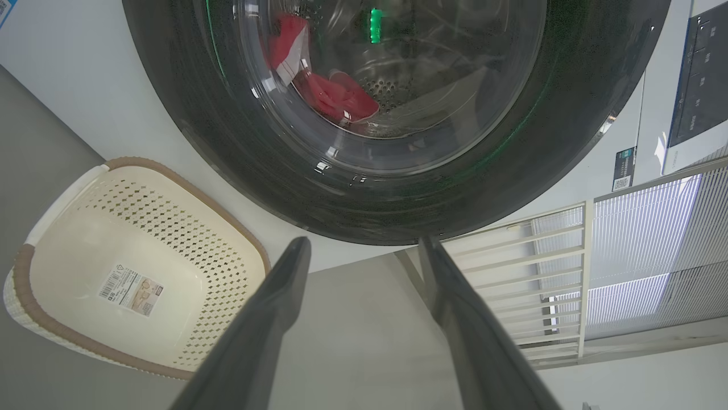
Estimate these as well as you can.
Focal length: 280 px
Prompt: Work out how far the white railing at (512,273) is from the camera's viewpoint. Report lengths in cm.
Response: 154.8 centimeters from the camera.

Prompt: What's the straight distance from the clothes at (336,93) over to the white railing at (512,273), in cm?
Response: About 155.9 centimeters, straight-line.

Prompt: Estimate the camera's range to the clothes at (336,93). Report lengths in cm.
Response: 40.0 centimeters, roughly.

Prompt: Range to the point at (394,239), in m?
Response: I'd estimate 0.390 meters.

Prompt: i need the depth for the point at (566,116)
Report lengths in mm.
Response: 273 millimeters.

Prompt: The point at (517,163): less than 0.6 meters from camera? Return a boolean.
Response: True

